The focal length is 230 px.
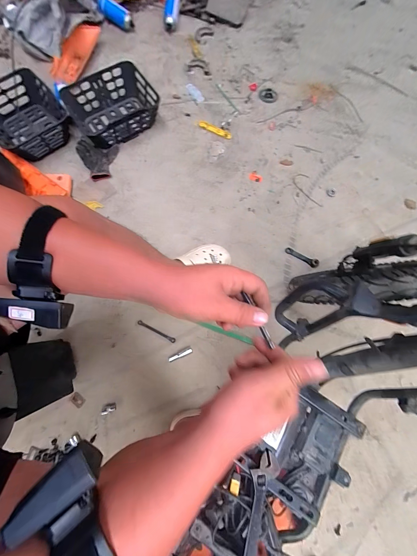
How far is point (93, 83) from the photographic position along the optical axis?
2.869 feet

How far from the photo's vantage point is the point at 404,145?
100.4 centimetres

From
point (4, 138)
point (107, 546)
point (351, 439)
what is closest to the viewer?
point (107, 546)

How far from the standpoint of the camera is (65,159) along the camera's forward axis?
0.89 metres

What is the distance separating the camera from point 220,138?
3.144 feet

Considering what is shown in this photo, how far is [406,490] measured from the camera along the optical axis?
0.67 meters

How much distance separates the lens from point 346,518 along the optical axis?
654 millimetres

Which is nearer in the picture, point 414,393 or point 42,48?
point 414,393

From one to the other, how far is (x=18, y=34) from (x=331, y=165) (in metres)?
1.35

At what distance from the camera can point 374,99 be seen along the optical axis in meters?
1.05

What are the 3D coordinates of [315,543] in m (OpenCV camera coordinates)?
(0.292, 0.725, 0.633)

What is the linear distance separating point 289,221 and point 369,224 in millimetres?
320

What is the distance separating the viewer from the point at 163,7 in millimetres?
1056

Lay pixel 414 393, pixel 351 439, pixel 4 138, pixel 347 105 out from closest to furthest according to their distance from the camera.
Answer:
pixel 414 393 → pixel 351 439 → pixel 4 138 → pixel 347 105

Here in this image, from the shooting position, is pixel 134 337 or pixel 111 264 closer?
pixel 111 264

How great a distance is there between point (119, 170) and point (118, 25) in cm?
70.5

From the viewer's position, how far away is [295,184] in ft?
3.04

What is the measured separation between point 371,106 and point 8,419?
163.2 cm

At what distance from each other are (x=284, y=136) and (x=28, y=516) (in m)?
1.22

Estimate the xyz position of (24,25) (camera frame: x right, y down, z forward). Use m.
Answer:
(-0.705, -0.971, 0.892)

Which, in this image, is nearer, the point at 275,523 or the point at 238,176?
the point at 275,523

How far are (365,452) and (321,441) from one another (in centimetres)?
38.8

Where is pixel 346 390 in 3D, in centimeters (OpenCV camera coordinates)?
(43.3, 35.4, 73.0)
